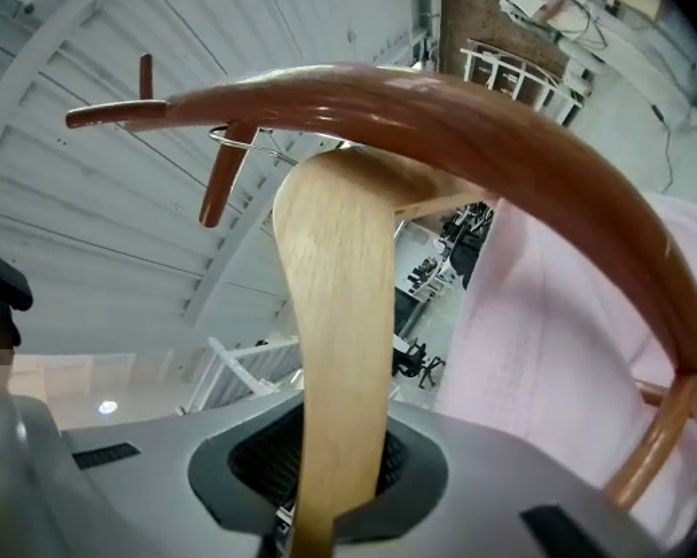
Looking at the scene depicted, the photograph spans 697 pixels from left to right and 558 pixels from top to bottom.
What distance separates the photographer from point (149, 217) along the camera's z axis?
3.231 feet

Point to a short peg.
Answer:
(216, 189)

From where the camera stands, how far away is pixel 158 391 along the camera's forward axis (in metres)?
3.722

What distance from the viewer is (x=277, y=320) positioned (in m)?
3.435

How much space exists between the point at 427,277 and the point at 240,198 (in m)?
5.245

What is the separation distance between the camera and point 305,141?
6.027 feet

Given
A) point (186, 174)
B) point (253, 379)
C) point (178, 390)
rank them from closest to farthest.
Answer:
point (253, 379) < point (186, 174) < point (178, 390)

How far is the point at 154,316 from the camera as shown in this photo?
128.7 cm

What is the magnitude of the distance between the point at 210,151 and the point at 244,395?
1.959 metres

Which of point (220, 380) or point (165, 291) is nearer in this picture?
point (220, 380)

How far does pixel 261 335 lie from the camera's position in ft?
10.283

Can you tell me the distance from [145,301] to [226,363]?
1113mm

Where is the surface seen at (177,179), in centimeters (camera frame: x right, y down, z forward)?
(-117.0, -72.1, 105.1)

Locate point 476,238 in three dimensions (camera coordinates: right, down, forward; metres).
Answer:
(0.813, -0.255, 1.194)

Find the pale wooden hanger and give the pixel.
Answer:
(335,341)

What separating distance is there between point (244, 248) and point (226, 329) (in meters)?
1.243

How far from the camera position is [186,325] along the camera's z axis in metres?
1.574

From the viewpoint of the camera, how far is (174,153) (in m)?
0.940

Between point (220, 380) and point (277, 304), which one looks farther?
point (277, 304)

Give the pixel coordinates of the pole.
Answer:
(496,127)
